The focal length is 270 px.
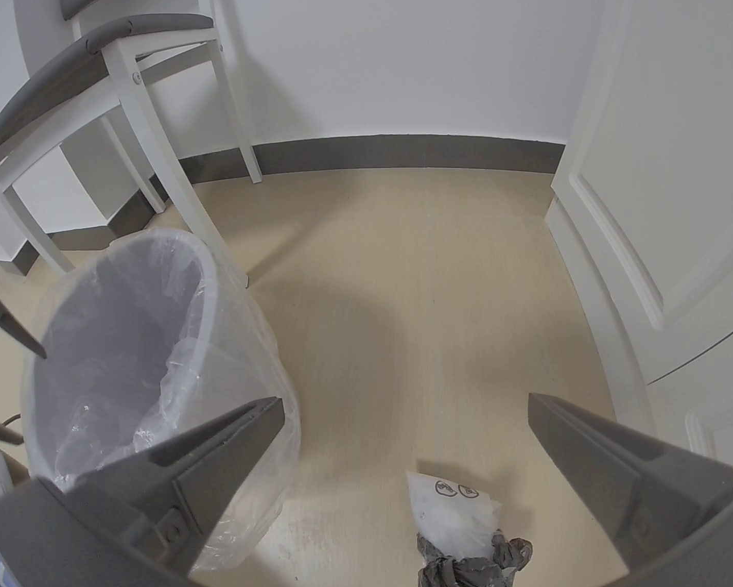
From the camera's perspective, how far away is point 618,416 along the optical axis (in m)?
0.26

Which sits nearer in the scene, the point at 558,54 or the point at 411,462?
the point at 411,462

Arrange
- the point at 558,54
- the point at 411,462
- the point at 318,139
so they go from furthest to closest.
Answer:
the point at 318,139 > the point at 558,54 > the point at 411,462

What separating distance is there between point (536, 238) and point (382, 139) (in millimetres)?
436

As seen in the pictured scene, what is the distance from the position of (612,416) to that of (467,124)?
2.166 ft

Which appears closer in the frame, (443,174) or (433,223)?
(433,223)

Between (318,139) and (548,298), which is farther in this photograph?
(318,139)

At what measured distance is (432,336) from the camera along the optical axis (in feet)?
1.27

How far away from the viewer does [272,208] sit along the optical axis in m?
0.62

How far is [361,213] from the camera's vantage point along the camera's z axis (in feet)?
1.86

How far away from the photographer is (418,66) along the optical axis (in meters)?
0.44

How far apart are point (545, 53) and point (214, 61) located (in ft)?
2.38

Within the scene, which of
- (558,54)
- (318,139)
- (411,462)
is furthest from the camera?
(318,139)

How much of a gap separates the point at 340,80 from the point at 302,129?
0.532 feet

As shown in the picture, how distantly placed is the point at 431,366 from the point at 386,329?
87 millimetres

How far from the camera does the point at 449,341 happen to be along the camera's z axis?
0.38 metres

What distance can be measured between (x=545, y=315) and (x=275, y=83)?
0.75 meters

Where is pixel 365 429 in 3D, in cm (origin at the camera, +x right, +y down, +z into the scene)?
(-0.4, 17.5, 32.7)

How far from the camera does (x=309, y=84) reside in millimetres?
505

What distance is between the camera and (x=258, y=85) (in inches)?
20.03

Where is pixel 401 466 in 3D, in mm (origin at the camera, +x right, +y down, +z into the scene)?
(37, 211, 296)

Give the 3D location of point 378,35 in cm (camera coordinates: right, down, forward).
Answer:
(0.7, -52.4, 40.0)

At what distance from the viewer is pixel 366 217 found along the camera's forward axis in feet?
1.83
